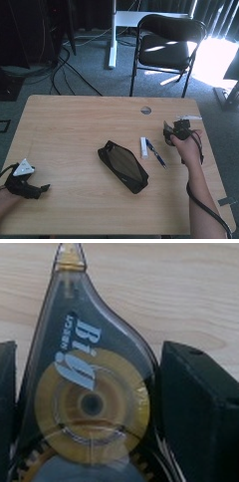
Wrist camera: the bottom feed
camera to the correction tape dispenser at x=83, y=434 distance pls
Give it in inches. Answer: ~3.4 in.
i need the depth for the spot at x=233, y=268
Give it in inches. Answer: ~8.4 in.
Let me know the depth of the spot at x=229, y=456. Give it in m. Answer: ~0.079 m.
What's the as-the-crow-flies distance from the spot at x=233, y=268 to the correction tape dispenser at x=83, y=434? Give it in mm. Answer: ~157 mm.
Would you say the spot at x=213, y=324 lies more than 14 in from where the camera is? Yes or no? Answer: No.
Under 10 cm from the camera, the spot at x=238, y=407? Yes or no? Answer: Yes.
